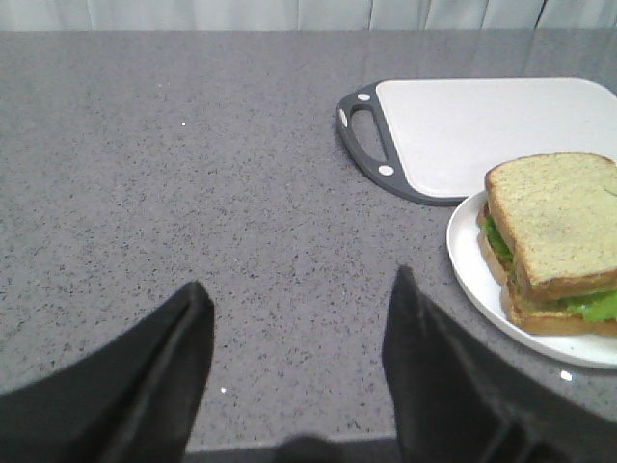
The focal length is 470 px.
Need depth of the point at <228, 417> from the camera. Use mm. 291 millimeters.
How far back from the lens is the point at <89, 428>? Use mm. 62 millimeters.
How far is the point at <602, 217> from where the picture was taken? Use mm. 351 millimeters.
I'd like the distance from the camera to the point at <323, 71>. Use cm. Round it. 66 centimeters.
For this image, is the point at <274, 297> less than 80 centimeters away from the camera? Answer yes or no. Yes.
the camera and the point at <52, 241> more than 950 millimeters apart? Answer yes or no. No.
